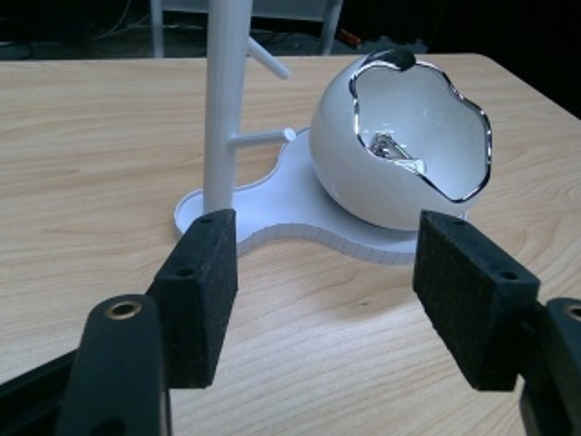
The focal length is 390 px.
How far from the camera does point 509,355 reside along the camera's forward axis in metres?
0.076

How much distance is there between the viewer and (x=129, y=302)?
0.069 meters

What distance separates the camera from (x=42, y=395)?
6.3cm

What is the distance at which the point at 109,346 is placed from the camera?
0.059 meters

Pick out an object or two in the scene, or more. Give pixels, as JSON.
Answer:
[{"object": "post", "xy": [226, 100]}, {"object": "bowl", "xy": [358, 173]}]

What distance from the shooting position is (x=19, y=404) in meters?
0.061

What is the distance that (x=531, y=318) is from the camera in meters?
0.074
